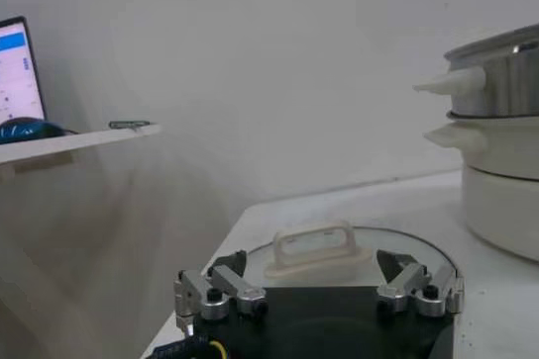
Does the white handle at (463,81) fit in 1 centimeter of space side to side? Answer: no
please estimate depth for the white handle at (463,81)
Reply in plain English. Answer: The camera sees the white handle at (463,81) at a depth of 31.4 centimeters.
